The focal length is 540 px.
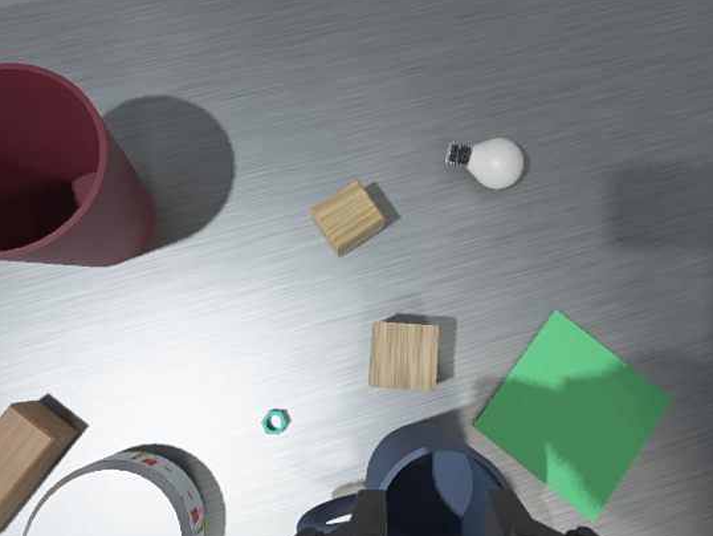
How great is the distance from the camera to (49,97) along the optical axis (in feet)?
0.87

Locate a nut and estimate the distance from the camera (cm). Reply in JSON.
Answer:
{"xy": [265, 422], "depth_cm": 31.4}

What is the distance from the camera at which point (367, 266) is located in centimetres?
33.7

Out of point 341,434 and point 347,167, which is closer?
point 341,434

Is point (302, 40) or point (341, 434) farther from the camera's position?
point (302, 40)

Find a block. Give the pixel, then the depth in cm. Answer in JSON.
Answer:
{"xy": [403, 356], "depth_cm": 29.3}

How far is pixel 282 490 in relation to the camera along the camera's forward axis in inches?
12.38

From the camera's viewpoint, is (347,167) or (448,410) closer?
(448,410)

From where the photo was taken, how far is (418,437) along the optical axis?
27.1 cm

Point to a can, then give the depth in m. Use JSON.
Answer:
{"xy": [117, 522], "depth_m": 0.278}

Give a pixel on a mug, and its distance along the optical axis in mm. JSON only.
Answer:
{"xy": [426, 502], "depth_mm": 310}

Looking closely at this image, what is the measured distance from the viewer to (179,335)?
0.33m

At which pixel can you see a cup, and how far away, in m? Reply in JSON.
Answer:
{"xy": [41, 173], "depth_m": 0.316}

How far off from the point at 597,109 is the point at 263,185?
0.23 m

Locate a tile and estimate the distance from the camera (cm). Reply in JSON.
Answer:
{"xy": [573, 414], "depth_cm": 32.1}

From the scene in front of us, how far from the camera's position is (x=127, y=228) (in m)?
0.29

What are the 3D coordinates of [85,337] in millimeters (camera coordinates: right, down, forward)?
(-161, 41, 327)

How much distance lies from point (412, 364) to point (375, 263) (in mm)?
74

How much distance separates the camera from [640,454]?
1.051 feet

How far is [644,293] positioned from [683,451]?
9.8cm

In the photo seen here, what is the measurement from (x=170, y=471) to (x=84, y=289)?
4.77 inches

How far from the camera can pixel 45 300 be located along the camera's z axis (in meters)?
0.33

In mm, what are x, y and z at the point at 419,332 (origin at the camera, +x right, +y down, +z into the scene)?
(35, 36, 295)
